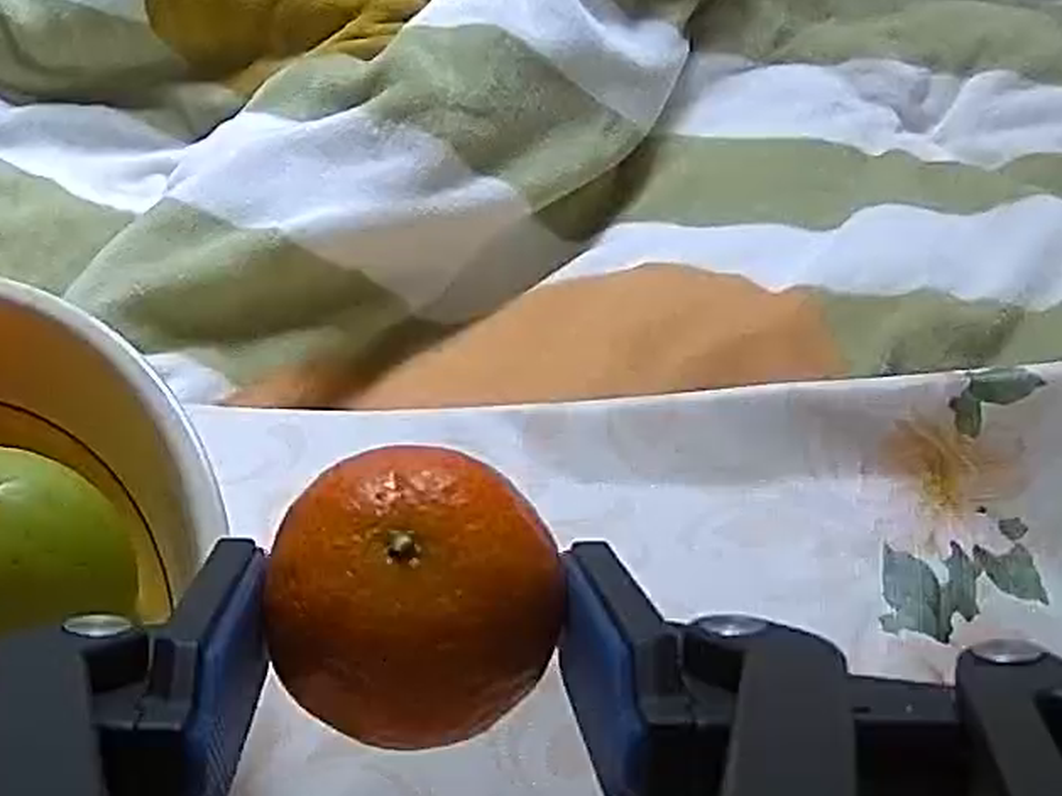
1. Judging by the image, how wide do you think the small mandarin at (415, 595) is, in millimeters? Leave out the unit.
31
2. depth check: the small mandarin at (415, 595) vs the bowl at (85, 350), which is farther
bowl
3. How far off is the floral cloth at (812, 485) from whoever took this picture, in millimeters? Leave out the unit.
263
